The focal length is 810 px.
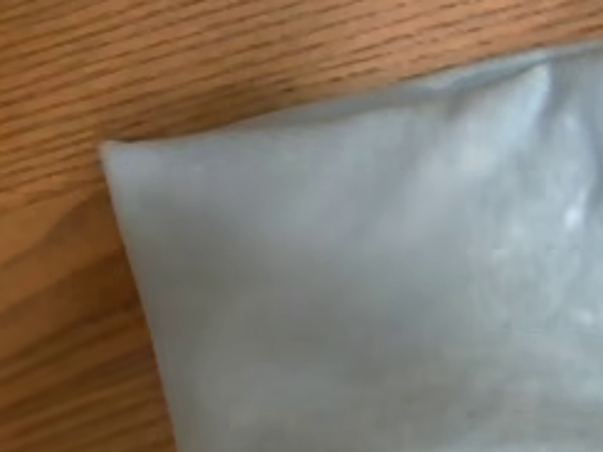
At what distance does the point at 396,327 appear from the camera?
263mm

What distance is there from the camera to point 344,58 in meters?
0.257

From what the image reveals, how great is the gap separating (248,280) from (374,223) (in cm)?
4.3

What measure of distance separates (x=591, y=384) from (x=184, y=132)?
14.5cm

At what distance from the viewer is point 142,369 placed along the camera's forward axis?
0.266 m

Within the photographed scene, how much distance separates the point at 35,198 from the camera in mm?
260

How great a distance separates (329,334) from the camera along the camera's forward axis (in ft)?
0.866

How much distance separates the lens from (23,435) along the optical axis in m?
0.269

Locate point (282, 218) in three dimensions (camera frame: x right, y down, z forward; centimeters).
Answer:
(-0.7, -0.2, 26.0)

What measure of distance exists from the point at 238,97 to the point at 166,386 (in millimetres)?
98

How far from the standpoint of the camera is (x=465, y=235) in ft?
0.837

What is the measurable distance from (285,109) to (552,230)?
8.6 cm

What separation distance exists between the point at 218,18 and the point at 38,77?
0.201 ft

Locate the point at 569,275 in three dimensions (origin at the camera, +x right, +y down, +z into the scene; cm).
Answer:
(7.7, 1.5, 25.2)

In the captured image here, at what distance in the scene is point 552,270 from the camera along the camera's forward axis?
253 mm

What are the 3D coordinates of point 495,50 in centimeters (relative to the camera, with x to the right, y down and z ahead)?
(5.6, -5.1, 25.8)

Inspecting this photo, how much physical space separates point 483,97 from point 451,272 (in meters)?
0.053

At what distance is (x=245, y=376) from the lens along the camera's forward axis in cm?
26.5
